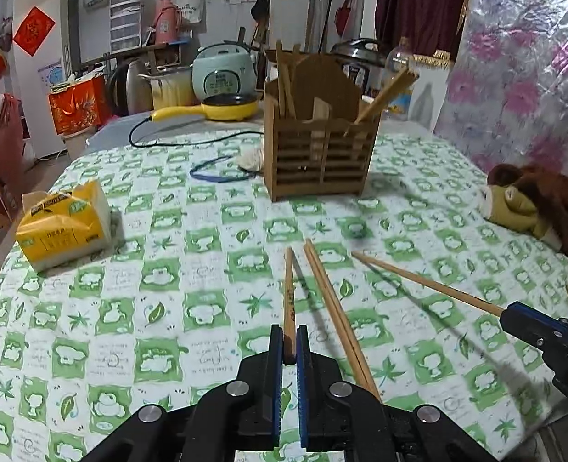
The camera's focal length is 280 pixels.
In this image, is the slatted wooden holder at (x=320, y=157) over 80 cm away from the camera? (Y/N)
N.
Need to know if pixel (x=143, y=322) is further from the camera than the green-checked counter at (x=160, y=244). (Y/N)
N.
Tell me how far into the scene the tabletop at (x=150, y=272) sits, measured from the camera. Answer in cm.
~27.6 cm.
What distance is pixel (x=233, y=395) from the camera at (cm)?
~7.1 cm.
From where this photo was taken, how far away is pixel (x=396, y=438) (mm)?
~56 mm.
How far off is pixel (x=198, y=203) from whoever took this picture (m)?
~0.374 m.
